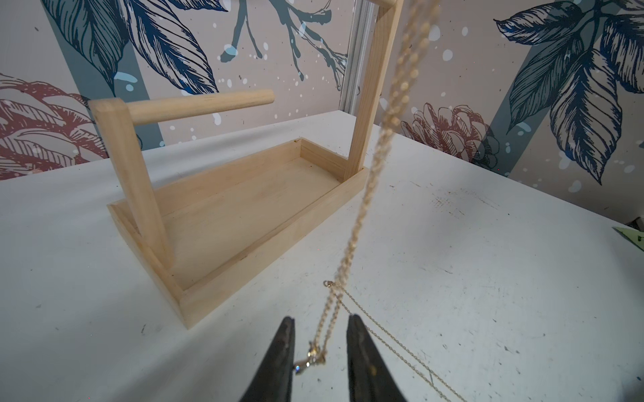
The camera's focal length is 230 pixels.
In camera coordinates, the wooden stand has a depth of 27.2 cm.
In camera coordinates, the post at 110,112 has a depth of 14.0 cm.
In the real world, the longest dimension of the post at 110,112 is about 14.6 cm.
